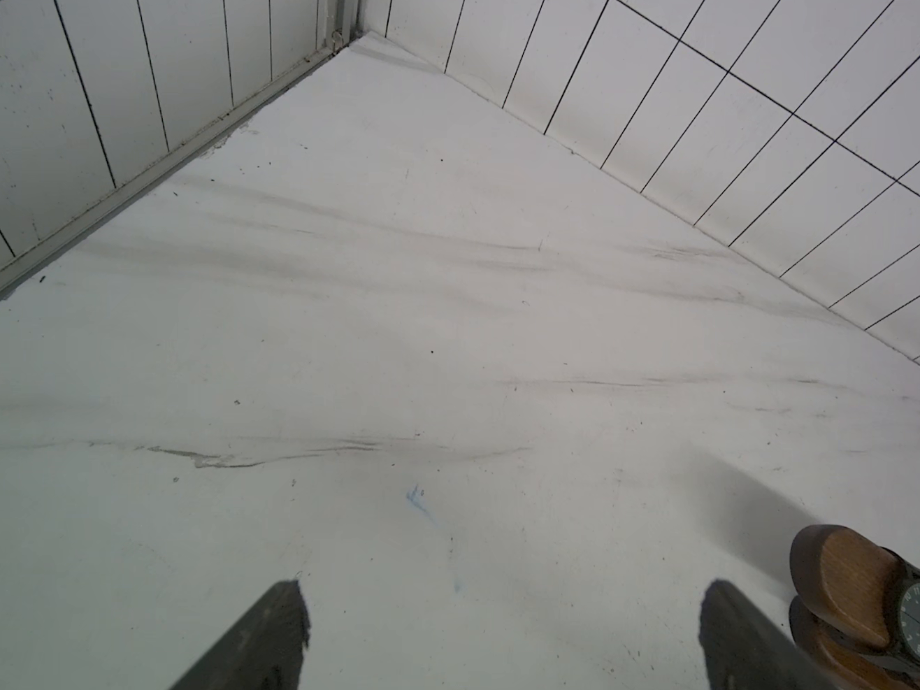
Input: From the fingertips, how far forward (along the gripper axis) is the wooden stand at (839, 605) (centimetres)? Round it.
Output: It's 10 centimetres.
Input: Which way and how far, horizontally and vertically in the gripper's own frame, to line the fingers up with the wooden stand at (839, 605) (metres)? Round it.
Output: It's 0.19 metres to the right and 0.15 metres down in the gripper's frame.
